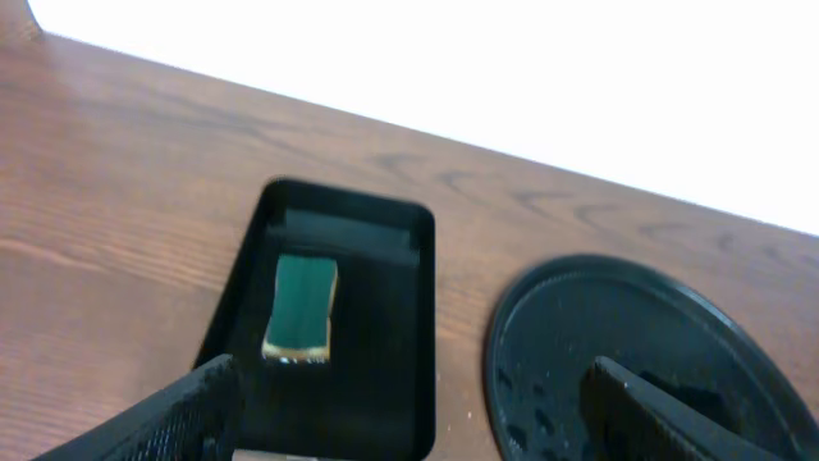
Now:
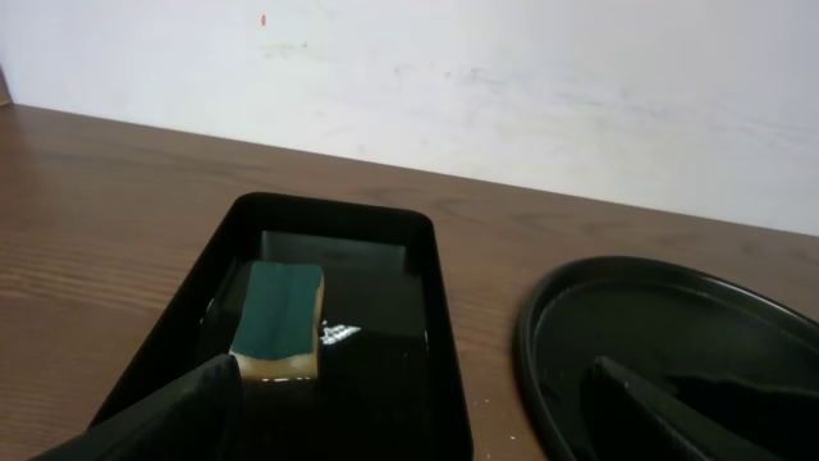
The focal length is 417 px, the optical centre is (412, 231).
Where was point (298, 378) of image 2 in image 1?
[315, 361]
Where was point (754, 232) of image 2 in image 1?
[737, 222]
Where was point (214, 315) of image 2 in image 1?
[252, 295]
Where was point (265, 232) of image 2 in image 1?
[288, 209]
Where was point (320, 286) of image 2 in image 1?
[334, 281]
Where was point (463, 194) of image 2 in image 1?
[470, 165]
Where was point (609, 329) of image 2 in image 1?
[568, 325]
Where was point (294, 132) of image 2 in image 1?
[315, 87]
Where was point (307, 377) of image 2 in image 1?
[322, 360]
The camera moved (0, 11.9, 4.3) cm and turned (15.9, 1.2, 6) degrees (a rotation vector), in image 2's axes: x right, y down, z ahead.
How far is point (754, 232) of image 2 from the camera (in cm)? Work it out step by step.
In image 1: (737, 222)
Lens distortion: small
Corrected for the turn = (737, 222) rotated by (-15.9, -1.2, -6) degrees = (733, 305)
Parallax in y = 305 - 232 = 73 px
Pixels from centre = 305 - 231 = 74 px
Depth = (focal length * move down - pixels from centre * move ahead) / parallax = (417 * 11.9 - 74 * 4.3) / 73 = (4962.3 - 318.2) / 73 = 4644.1 / 73 = 63.6 cm
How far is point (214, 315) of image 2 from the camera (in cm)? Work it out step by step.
In image 1: (252, 295)
Lens distortion: small
Corrected for the turn = (252, 295) rotated by (-15.9, -1.2, -6) degrees = (241, 443)
Parallax in y = 443 - 315 = 128 px
Pixels from centre = 443 - 231 = 212 px
Depth = (focal length * move down - pixels from centre * move ahead) / parallax = (417 * 11.9 - 212 * 4.3) / 128 = (4962.3 - 911.6) / 128 = 4050.7 / 128 = 31.6 cm
